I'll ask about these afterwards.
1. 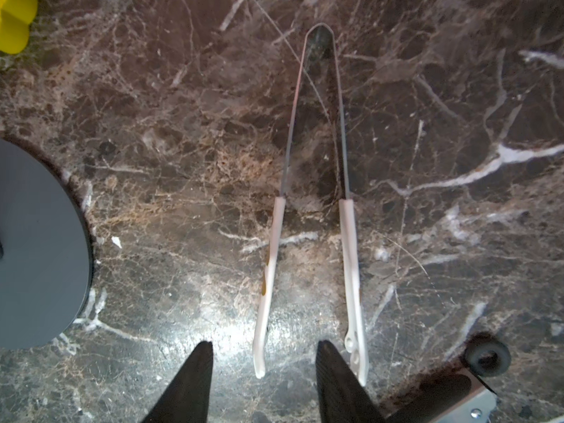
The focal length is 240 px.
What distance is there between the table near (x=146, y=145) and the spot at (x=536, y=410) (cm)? Looks like 29.3 cm.
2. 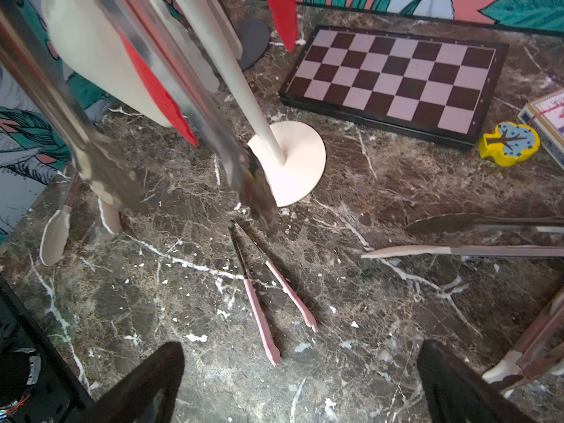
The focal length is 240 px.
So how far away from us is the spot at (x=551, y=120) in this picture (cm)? Its depth is about 25.9 cm.
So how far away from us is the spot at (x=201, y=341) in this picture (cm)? The spot at (x=201, y=341) sits about 31.2 cm away.
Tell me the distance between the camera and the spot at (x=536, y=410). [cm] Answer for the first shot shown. The depth is 16.4 cm.
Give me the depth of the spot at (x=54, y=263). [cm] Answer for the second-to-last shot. Estimated at 14.5 cm.
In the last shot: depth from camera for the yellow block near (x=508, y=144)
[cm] About 26.7 cm from the camera.
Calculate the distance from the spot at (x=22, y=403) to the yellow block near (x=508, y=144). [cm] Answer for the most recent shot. Just about 70.7 cm.
